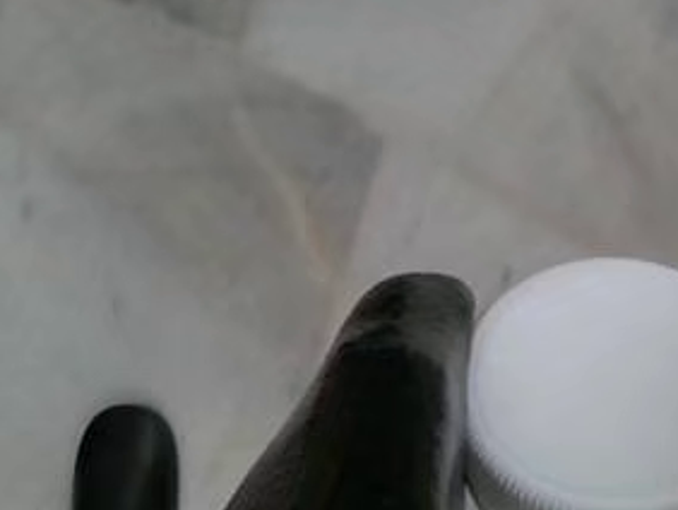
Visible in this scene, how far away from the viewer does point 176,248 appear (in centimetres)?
73.0

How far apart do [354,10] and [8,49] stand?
27.2 centimetres

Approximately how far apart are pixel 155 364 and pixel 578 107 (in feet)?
1.168

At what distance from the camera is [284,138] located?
72.5 centimetres

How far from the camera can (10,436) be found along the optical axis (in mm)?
739

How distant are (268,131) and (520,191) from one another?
0.625 ft

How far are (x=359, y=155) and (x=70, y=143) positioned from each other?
0.219m

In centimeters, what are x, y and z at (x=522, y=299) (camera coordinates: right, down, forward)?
(1.7, 0.4, 9.1)

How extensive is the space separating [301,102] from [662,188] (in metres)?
0.270

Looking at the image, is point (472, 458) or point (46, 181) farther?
point (46, 181)

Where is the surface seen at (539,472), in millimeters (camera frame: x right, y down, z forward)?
(16, 18, 78)

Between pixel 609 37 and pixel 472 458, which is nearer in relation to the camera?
pixel 472 458

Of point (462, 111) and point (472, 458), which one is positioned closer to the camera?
point (472, 458)

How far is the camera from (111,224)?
74.2 centimetres

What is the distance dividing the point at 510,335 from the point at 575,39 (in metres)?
0.648

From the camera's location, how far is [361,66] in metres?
0.721

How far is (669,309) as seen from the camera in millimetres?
87

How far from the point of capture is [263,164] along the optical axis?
2.380ft

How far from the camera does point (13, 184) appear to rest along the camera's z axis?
76.4 cm

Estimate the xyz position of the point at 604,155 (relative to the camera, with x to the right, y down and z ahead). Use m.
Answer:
(0.189, -0.072, 0.682)

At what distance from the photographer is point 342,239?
707 mm
